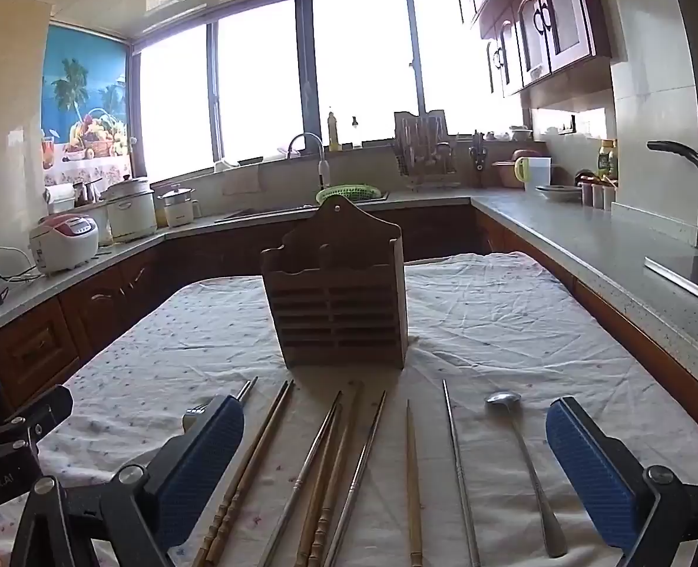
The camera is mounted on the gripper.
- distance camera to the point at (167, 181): 7.4 feet
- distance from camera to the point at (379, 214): 4.8 feet
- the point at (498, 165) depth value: 5.4 feet
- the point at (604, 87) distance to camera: 3.2 feet
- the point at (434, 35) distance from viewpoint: 5.9 feet
